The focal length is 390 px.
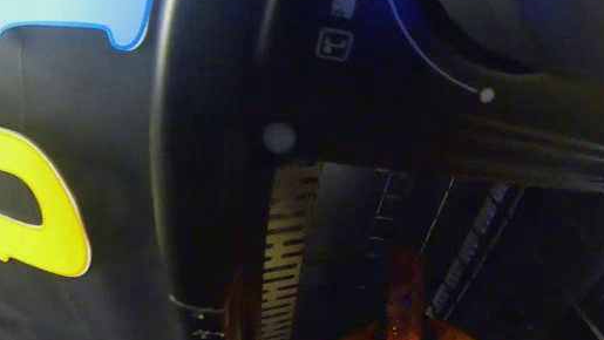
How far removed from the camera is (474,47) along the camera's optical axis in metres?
0.05

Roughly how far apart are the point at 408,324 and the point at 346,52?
9.6cm

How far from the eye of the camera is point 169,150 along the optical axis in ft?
0.17

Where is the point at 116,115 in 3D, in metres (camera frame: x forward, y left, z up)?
(0.392, 0.219, 0.069)

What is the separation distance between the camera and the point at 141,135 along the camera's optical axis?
409 mm

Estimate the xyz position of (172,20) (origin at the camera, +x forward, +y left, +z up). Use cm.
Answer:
(4.3, 1.8, 2.1)

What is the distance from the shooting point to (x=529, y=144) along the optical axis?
2.27 inches

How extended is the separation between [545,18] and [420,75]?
0.02 m

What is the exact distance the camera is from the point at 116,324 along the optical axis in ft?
1.80

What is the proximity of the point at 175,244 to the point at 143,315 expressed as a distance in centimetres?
60.5

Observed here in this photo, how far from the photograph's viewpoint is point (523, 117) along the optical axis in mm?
54

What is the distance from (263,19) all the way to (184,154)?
2.3 cm

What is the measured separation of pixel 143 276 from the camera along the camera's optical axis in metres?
0.50

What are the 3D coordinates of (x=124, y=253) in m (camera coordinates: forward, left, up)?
(0.480, 0.260, -0.130)

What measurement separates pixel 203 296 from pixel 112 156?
1.331 ft

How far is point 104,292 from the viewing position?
0.52m

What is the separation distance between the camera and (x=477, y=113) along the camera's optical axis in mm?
53

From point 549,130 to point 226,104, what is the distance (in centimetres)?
5.5
